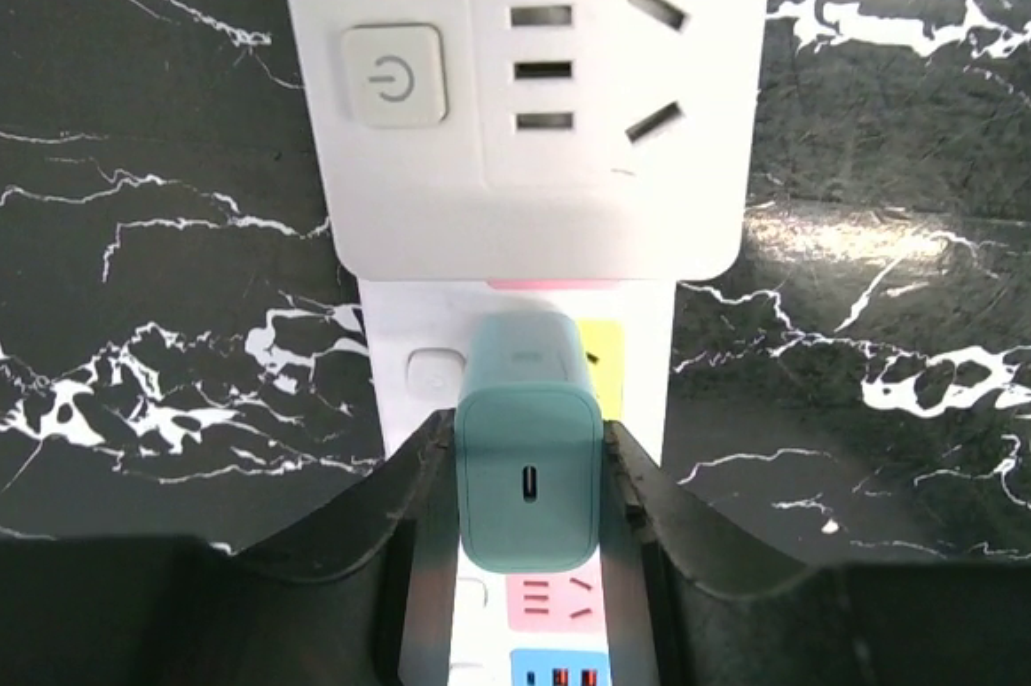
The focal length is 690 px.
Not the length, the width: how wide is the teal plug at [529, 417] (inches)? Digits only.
1.1
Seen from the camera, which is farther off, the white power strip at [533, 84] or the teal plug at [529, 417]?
teal plug
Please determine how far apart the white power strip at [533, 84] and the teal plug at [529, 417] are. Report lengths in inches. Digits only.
2.4
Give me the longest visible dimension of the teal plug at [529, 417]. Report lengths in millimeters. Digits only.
54
